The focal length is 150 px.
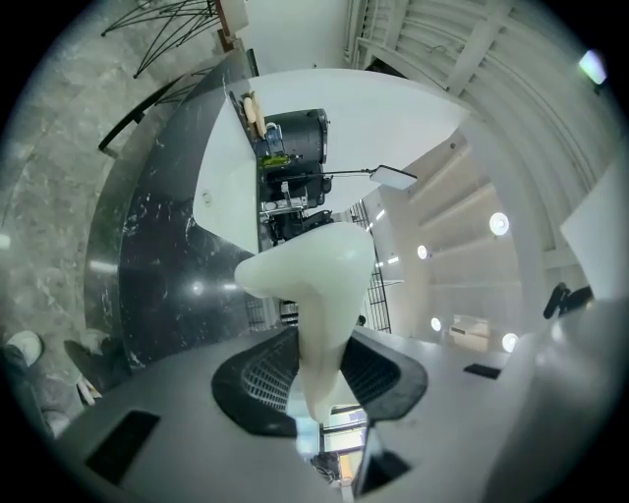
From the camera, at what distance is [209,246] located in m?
0.213

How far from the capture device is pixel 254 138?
511 mm

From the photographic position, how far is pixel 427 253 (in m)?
4.952

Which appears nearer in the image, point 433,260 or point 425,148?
point 425,148

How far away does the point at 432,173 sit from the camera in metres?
4.579

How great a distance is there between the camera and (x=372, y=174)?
1.335 m

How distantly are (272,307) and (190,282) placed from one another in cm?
35.9

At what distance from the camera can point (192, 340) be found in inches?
5.19

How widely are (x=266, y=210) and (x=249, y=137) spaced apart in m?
0.313

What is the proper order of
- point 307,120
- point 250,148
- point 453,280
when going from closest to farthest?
1. point 250,148
2. point 307,120
3. point 453,280

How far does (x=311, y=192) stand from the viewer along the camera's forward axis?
1987 millimetres

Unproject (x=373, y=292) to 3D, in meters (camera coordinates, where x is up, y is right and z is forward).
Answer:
(-1.786, 2.612, 6.368)

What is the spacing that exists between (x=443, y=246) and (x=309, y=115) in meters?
6.669

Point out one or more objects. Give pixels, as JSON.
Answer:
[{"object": "white sink basin", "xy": [225, 171]}, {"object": "soap dish", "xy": [310, 285]}]

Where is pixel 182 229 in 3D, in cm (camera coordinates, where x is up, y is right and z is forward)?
(3.0, -17.3, 15.2)

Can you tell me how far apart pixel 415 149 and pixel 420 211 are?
4746 millimetres

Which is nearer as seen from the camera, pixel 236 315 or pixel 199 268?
pixel 199 268

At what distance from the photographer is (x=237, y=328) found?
0.799ft
